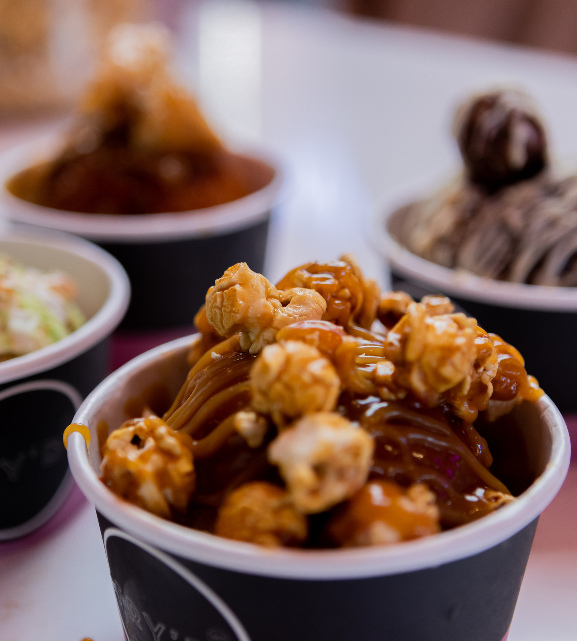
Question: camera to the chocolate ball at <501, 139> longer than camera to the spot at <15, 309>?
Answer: yes

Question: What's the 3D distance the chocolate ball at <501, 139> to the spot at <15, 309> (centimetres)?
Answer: My estimate is 15.5 centimetres.

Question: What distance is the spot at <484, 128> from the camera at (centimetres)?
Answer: Somewhere near 34.9 centimetres.

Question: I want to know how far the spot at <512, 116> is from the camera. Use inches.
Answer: Roughly 13.6 inches from the viewpoint.

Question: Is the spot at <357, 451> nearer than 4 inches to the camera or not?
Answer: no

